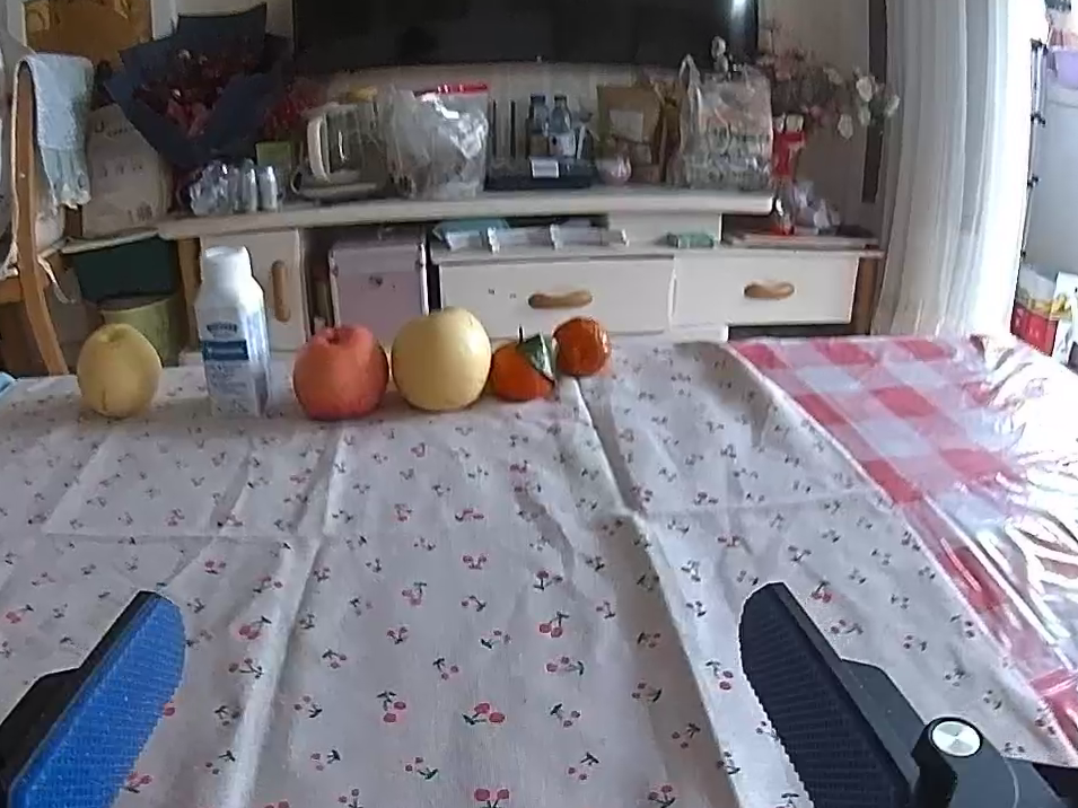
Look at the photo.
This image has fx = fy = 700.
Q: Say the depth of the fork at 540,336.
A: Fork not found.
Q: Can you see the red apple?
A: Yes.
Q: Where in the image can you see a pale yellow pear?
A: 119,371
Q: Give a pixel on any table, and its distance along the optical axis in meters.
A: 463,783, 0.246 m
